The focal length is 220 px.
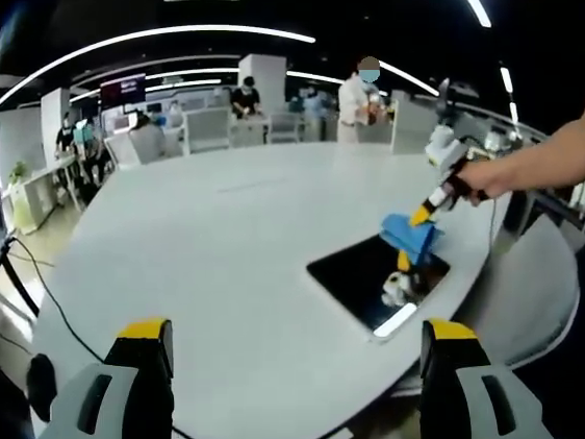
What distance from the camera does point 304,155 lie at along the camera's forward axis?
103.1 cm

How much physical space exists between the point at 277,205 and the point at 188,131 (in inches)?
67.97

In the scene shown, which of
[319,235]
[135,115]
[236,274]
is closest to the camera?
[236,274]

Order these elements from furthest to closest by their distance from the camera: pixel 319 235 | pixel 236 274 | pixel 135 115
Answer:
1. pixel 135 115
2. pixel 319 235
3. pixel 236 274

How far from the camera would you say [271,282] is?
306 millimetres

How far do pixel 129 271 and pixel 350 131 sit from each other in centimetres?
181.7

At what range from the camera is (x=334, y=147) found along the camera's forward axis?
4.260 feet

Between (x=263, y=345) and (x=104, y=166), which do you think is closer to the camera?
(x=263, y=345)

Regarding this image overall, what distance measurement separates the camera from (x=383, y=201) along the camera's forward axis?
58.4 cm

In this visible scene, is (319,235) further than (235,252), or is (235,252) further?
(319,235)

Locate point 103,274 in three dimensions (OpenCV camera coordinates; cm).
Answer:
(-33.3, 9.5, 27.4)

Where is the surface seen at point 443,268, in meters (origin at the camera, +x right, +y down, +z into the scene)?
(0.272, 0.086, 0.323)

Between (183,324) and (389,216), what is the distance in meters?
0.41

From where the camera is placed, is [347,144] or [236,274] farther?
[347,144]

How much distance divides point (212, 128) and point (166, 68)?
12.016 feet

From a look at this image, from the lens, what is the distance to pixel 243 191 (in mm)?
606

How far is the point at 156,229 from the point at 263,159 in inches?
25.10

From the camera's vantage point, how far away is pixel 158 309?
241 millimetres

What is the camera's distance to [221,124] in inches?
73.92

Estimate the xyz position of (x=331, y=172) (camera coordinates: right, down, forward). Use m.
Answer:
(0.145, -0.174, 0.804)

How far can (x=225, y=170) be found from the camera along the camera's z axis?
0.79 m

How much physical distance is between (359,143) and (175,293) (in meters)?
1.62

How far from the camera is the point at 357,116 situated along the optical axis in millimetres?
1626
